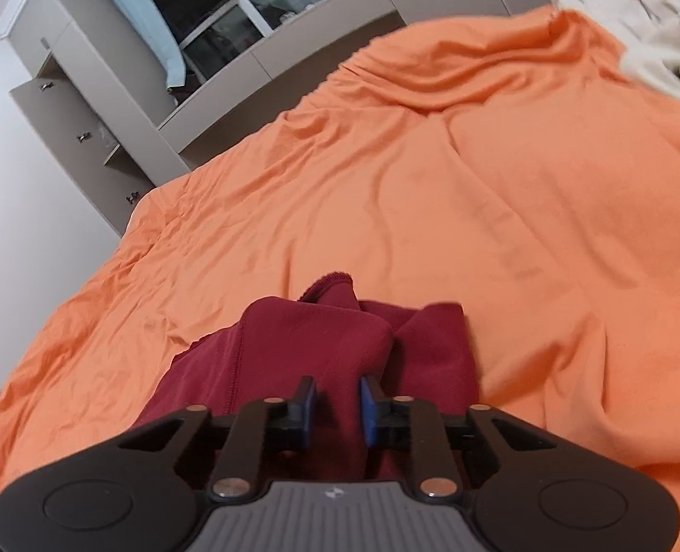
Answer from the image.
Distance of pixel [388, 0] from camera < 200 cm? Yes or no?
Yes.
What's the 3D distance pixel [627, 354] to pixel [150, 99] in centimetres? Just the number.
225.5
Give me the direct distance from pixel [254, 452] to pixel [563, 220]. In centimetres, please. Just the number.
23.3
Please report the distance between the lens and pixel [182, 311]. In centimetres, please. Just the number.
49.2
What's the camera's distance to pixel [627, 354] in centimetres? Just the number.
13.3
